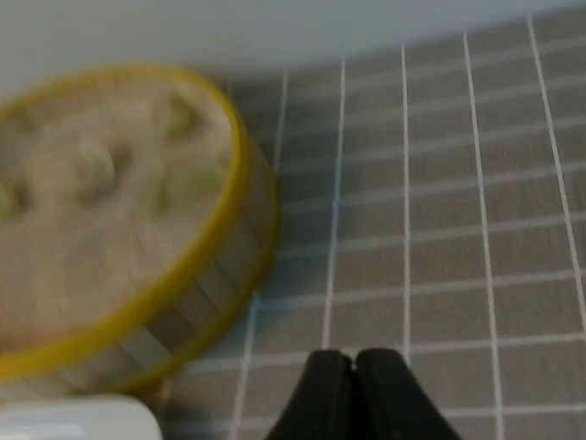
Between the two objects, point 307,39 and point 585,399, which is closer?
point 585,399

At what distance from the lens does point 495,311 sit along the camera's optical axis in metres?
0.41

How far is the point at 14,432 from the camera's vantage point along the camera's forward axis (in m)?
0.42

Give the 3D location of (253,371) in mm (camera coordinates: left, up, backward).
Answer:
(21, -82, -422)

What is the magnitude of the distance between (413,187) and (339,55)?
148mm

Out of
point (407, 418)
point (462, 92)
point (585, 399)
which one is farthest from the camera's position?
point (462, 92)

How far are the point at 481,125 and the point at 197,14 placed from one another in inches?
8.38

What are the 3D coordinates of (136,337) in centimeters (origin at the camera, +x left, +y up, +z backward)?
(7.8, -5.8, -38.9)

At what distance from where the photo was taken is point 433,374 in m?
0.40

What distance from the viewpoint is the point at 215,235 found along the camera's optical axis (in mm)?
398

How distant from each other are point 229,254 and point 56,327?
0.10 m

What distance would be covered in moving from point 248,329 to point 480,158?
0.565ft

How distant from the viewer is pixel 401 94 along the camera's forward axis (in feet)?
1.68

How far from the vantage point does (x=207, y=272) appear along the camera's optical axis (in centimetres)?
40.4

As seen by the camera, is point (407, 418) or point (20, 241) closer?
point (407, 418)

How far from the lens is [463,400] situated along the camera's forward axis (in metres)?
0.38

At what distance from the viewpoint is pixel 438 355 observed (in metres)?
0.40

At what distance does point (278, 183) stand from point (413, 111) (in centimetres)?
9.9

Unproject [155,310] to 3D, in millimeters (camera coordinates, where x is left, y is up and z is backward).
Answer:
(68, -45, -387)

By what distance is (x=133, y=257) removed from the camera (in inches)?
16.98

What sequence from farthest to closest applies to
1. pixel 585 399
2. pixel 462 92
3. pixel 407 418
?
pixel 462 92, pixel 585 399, pixel 407 418

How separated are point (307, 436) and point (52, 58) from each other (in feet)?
1.80
